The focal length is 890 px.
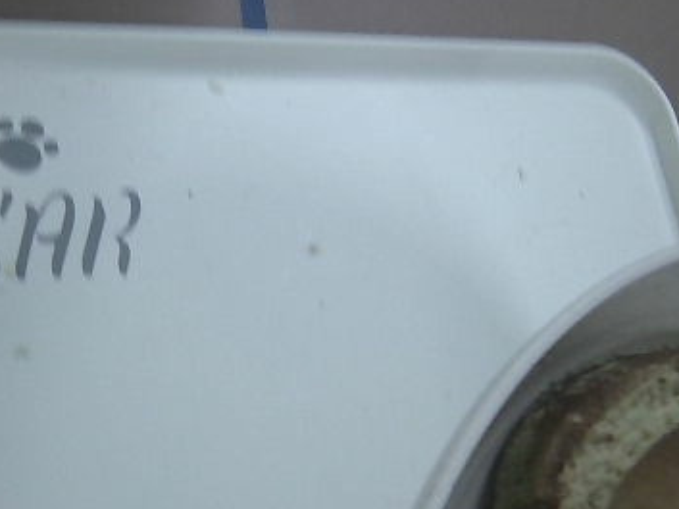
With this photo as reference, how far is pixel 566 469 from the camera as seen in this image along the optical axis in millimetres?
157

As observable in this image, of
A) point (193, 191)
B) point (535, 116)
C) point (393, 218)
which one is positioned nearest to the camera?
point (193, 191)

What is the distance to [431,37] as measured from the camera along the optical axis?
0.39 metres

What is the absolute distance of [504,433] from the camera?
0.585ft

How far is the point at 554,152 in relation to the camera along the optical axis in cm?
38.6

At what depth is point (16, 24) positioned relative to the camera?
0.32 metres

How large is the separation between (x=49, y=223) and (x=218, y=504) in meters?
0.11

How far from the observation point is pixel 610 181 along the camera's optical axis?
391 millimetres

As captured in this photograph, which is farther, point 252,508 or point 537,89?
point 537,89

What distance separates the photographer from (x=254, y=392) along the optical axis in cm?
30.2

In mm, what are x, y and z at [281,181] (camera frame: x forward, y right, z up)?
(335, -22, 27)

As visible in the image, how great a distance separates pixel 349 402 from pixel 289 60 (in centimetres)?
13.5

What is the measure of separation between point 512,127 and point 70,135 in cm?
18.2

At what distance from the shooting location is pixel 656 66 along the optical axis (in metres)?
0.43

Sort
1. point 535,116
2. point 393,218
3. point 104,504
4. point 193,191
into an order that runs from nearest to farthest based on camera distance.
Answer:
point 104,504, point 193,191, point 393,218, point 535,116

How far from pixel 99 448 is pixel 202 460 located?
0.03 m

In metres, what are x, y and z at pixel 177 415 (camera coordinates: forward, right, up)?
(0.290, -0.053, -0.053)

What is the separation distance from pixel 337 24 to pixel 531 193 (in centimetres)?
10.6

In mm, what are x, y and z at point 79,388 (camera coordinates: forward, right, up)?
(283, -84, -43)

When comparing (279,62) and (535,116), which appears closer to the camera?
(279,62)

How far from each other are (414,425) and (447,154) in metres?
0.11

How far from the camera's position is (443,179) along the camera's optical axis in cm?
36.1

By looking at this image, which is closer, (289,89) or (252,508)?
(252,508)
